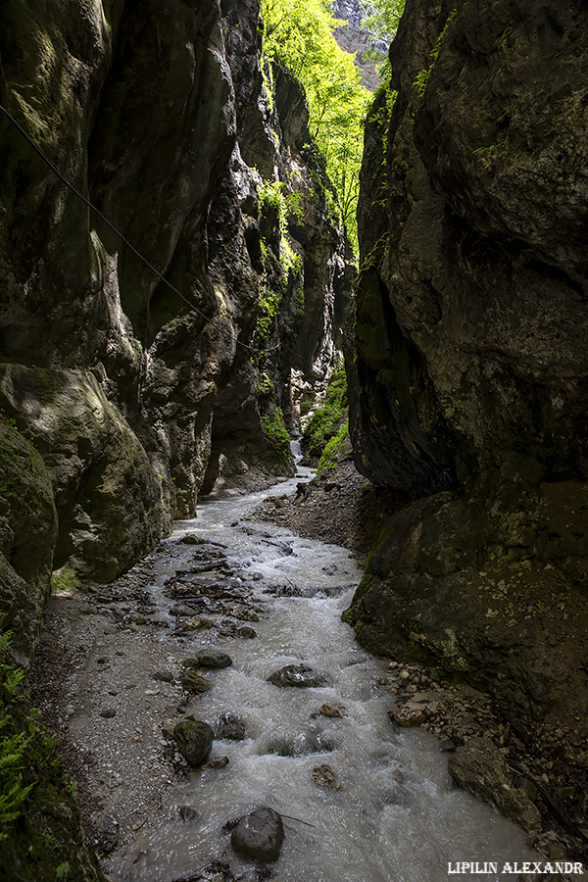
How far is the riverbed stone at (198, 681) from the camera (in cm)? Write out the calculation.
Edge pixels: (182, 674), (210, 689)
Actual size: about 31.7 cm
Size in pixels = sqrt((210 - 182)^2 + (689 - 674)^2) = 32 px
Focal length: about 450 px
Distance from the camera = focal length * actual size / size in pixels = 450 * 31.7 / 32 = 445.8 cm
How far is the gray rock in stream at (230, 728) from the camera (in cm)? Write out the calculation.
Edge pixels: (217, 728), (245, 728)
Actual size: about 25.0 cm
Size in pixels = 245 - 217 = 28 px
Distance from the camera = focal length * actual size / size in pixels = 450 * 25.0 / 28 = 401.8 cm
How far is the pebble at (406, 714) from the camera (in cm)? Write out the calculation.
Edge pixels: (391, 718), (425, 714)
Actual size: about 31.1 cm
Size in pixels = sqrt((425 - 391)^2 + (718 - 714)^2) = 34 px
Distance from the camera = focal length * actual size / size in pixels = 450 * 31.1 / 34 = 411.6 cm
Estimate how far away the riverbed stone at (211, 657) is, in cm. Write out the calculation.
Edge pixels: (196, 659), (231, 659)
Actual size: about 38.2 cm
Size in pixels = 231 - 196 = 35 px
Distance from the camera = focal length * actual size / size in pixels = 450 * 38.2 / 35 = 491.1 cm
